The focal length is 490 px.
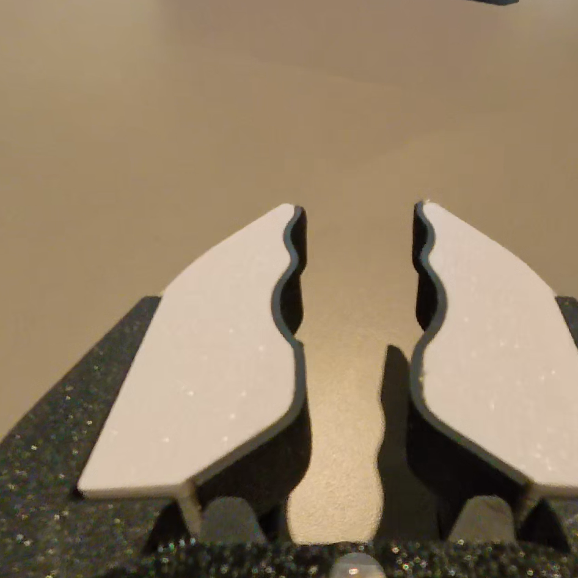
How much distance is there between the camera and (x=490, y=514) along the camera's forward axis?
0.059 m

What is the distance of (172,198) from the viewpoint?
22.9 cm

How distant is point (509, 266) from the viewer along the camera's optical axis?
9.8 centimetres

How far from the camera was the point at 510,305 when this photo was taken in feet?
0.291

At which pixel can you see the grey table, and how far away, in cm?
(346, 99), 26.2 cm

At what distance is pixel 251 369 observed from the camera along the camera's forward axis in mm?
82

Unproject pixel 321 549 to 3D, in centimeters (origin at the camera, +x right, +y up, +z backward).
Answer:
(0.4, -2.8, -5.6)

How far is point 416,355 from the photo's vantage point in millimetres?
83

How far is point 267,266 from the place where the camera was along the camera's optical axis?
0.344ft

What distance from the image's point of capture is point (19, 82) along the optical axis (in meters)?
0.272

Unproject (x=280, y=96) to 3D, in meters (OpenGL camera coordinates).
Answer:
(-0.003, 0.106, -0.265)
